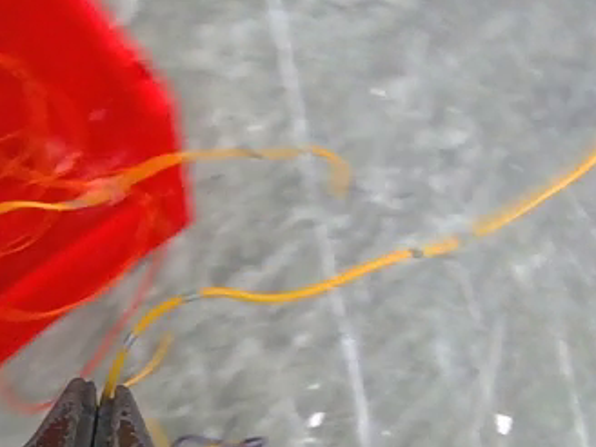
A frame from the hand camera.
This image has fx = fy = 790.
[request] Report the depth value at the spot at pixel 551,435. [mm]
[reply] 433 mm
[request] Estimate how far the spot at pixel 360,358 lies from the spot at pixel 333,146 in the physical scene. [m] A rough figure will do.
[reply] 0.11 m
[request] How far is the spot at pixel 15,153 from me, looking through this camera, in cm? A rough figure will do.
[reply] 32 cm
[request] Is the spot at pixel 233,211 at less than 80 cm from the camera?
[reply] yes
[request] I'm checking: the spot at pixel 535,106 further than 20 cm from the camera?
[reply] yes
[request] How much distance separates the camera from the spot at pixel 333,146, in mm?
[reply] 411 mm
